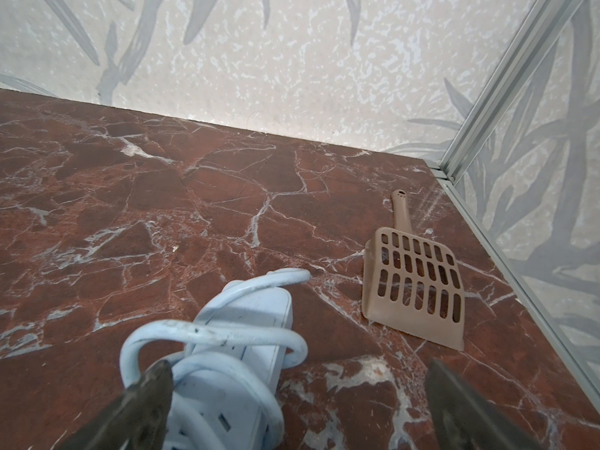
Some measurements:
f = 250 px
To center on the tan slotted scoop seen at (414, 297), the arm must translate right.
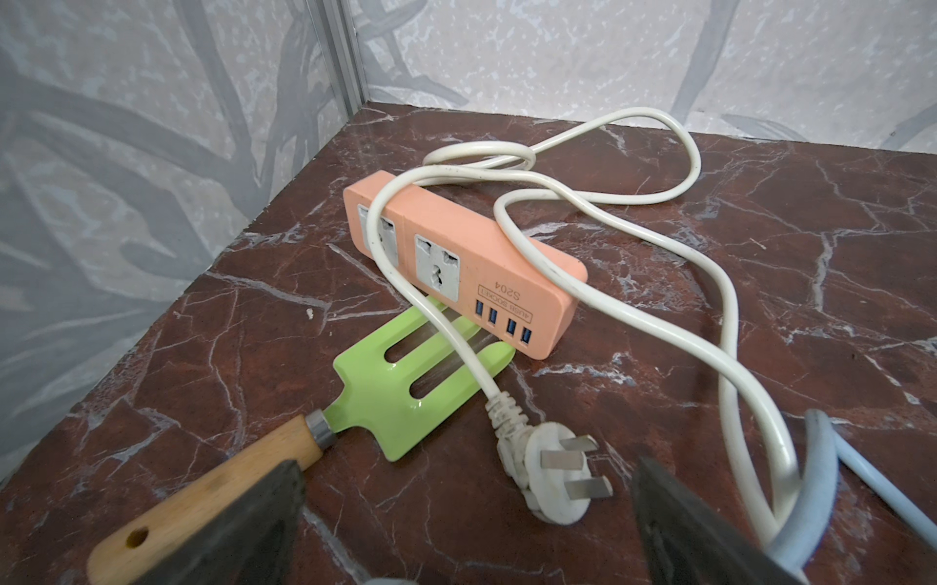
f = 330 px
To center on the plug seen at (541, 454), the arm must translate right.
